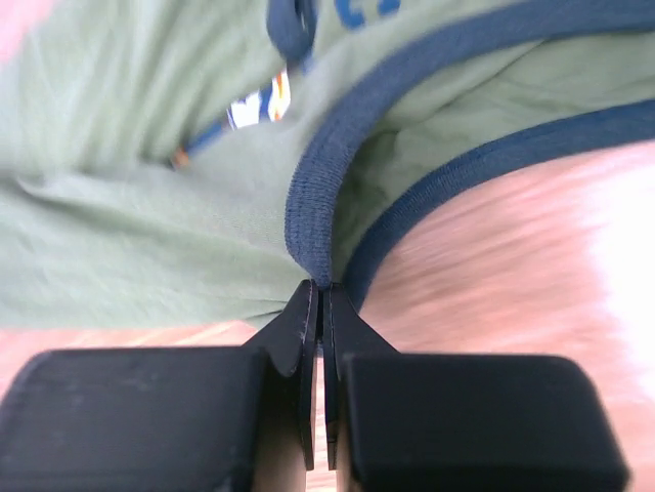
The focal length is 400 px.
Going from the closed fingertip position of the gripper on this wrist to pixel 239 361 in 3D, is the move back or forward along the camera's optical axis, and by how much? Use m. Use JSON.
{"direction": "back", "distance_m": 0.114}

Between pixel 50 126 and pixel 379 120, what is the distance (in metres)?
0.252

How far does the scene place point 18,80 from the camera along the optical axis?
0.291m

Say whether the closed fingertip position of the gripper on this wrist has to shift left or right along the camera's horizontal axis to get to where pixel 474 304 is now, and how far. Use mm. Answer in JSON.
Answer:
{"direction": "right", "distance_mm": 62}

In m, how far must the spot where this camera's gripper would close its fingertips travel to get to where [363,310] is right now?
0.043

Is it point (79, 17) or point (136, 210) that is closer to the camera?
point (136, 210)

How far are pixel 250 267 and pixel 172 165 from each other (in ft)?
0.279

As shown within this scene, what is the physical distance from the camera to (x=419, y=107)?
0.159 meters

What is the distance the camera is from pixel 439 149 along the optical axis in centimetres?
16.4

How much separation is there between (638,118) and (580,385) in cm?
14.3

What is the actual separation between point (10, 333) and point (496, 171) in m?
0.374

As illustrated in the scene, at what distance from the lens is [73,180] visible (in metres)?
0.261

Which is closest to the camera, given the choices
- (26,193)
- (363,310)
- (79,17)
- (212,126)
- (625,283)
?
(625,283)

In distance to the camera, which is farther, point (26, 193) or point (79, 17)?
point (26, 193)

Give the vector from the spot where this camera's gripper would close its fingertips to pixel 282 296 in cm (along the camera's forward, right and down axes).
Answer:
(4.7, -2.0, 0.7)

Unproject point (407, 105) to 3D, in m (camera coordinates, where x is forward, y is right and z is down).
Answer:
(0.159, 0.031, -0.056)

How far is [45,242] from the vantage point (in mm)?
272

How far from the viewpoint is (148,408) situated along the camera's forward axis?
0.032m

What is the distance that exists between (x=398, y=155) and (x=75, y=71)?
0.235 m

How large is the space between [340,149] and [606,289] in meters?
0.109

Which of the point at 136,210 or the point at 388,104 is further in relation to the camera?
the point at 136,210

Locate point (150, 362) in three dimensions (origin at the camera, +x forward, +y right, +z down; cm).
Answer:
(3.4, -1.5, 1.0)

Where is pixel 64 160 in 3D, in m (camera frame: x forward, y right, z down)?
(0.277, -0.184, -0.059)

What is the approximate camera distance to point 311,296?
0.409 feet

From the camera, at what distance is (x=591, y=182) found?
144 mm

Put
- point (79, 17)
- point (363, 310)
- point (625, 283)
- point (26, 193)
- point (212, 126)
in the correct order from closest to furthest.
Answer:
point (625, 283) < point (363, 310) < point (212, 126) < point (79, 17) < point (26, 193)

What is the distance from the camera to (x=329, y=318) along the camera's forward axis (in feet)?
0.348
